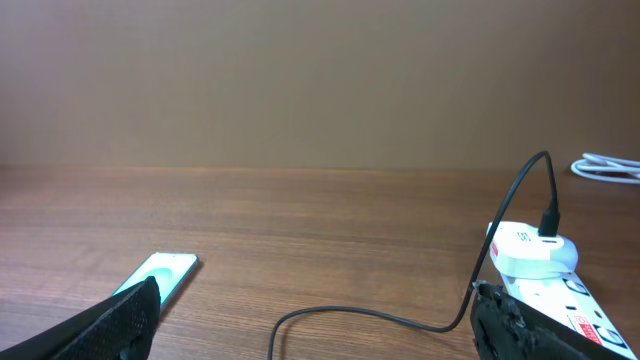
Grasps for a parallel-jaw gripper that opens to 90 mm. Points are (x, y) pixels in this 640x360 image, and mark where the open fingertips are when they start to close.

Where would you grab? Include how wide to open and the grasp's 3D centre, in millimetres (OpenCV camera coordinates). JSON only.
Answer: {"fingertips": [[489, 214], [519, 223]], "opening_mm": 27, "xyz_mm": [184, 39, 316]}

